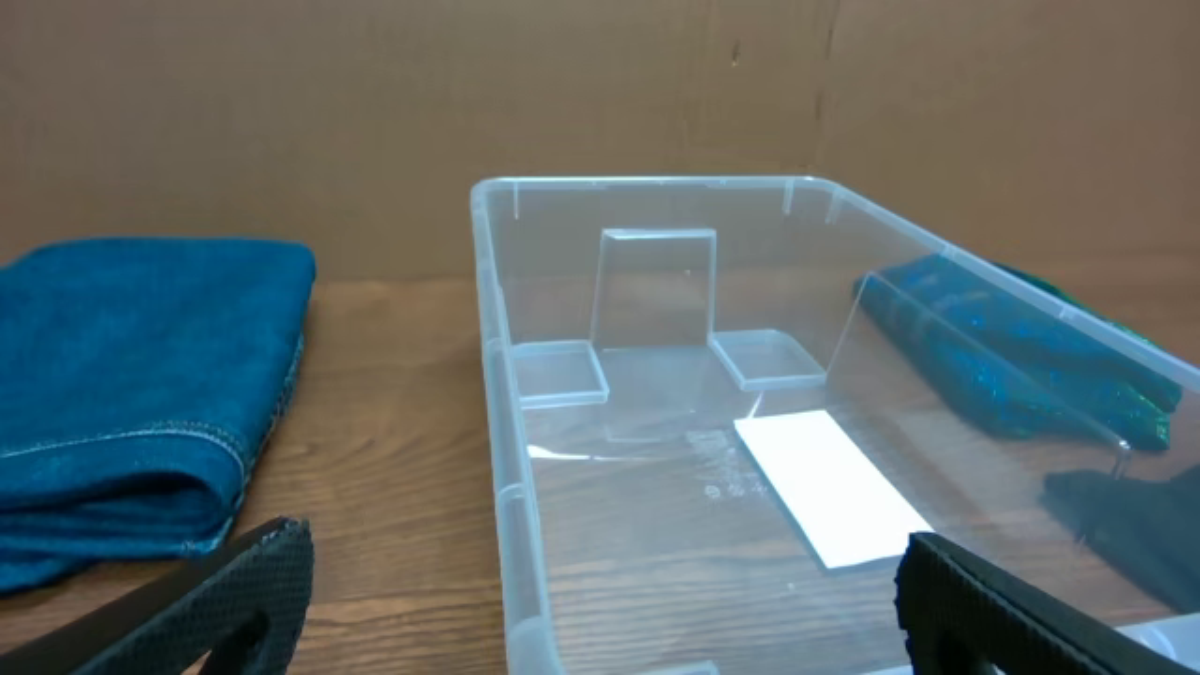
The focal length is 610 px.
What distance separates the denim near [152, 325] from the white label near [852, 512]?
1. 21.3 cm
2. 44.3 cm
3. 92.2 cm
2.
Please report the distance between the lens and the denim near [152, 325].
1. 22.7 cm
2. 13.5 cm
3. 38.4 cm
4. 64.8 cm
3.
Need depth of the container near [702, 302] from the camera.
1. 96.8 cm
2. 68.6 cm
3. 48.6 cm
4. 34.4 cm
3.
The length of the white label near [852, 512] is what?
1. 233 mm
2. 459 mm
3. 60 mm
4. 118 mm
4.
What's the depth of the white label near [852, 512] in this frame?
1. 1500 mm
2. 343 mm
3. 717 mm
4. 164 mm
2.
